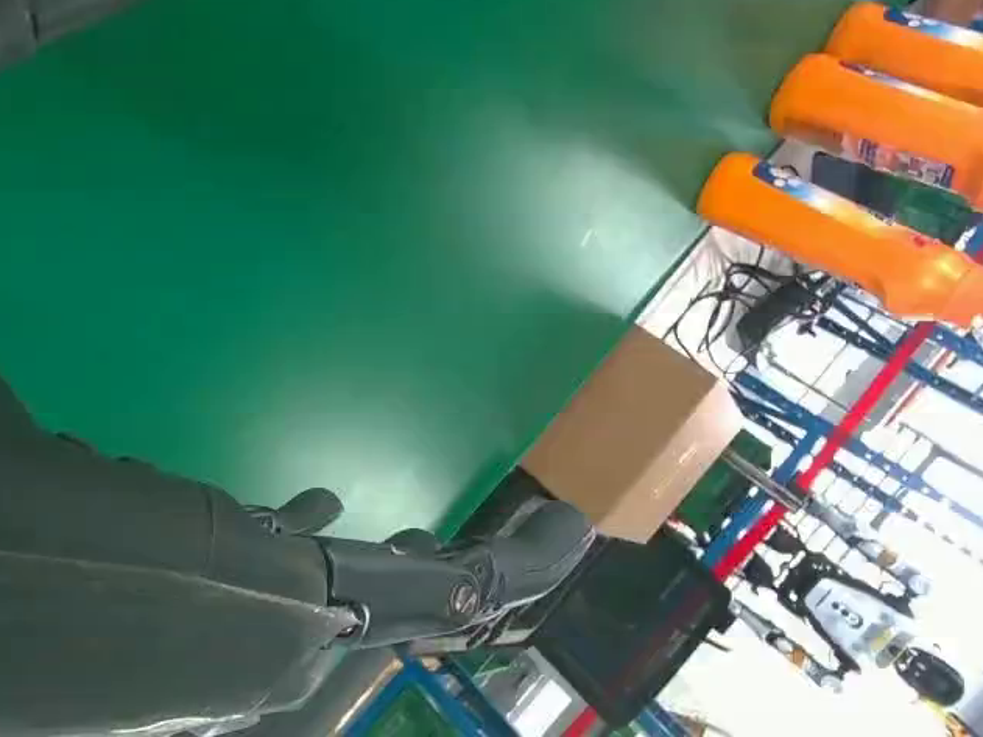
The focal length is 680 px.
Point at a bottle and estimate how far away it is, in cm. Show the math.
Position in the image: (929, 284)
Edge pixels: (844, 277), (873, 215)
Apparent size = √((873 - 844)² + (277 - 215)²) = 68 px
Physical size ≈ 5.8 cm
Distance = focal length · physical size / apparent size = 680 · 5.8 / 68 = 58.0 cm
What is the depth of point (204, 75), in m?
0.293
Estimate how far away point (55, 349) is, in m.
0.322
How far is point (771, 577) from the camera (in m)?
2.927
